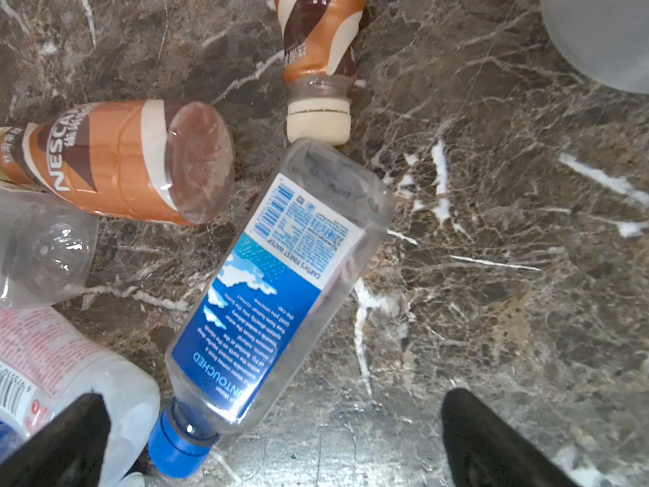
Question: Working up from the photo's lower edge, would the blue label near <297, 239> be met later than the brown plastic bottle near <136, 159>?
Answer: No

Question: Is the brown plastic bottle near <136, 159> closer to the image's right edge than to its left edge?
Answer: No

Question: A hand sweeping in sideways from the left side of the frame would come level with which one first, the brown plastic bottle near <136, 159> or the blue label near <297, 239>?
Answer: The brown plastic bottle

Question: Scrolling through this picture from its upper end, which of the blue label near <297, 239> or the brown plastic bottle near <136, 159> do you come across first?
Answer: The brown plastic bottle

